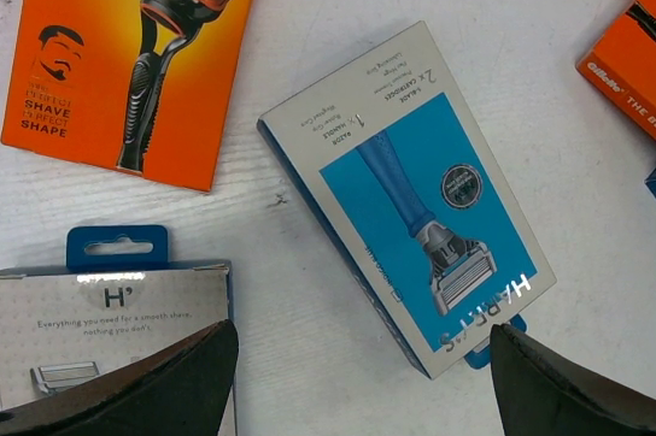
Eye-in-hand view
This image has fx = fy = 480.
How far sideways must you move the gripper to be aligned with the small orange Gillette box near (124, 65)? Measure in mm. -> 128 mm left, approximately.
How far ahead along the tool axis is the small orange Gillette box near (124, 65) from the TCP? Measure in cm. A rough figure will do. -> The small orange Gillette box near (124, 65): 15 cm.
